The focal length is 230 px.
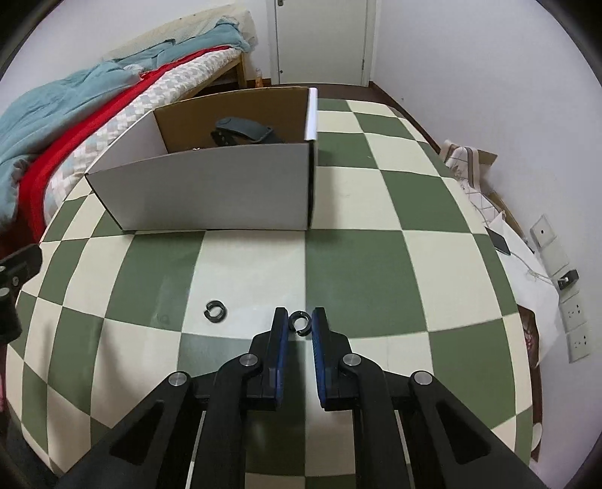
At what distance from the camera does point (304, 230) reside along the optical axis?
165 mm

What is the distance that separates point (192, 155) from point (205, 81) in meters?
1.099

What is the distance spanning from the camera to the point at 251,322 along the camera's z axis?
0.128m

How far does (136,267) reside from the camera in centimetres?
14.8

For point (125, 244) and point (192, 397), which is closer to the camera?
point (192, 397)

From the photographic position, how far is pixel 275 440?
9.0 centimetres

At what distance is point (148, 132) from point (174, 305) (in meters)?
0.185

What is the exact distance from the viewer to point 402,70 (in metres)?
1.089

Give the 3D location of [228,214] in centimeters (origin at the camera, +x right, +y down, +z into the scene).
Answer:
(-4.8, -2.8, 15.3)

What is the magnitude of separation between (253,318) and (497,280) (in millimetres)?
189

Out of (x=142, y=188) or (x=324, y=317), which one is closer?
(x=324, y=317)

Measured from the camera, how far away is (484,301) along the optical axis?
0.422ft

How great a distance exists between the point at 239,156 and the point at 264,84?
2254 millimetres

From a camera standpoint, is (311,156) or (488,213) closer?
(311,156)

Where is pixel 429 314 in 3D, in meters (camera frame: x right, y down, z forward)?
(0.082, 0.037, 0.127)

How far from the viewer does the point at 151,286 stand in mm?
140

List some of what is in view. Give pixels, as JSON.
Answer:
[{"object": "white door", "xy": [319, 38]}, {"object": "small dark ring", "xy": [299, 323]}, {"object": "dark phone", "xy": [500, 241]}]

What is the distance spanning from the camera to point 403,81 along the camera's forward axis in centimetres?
113.3
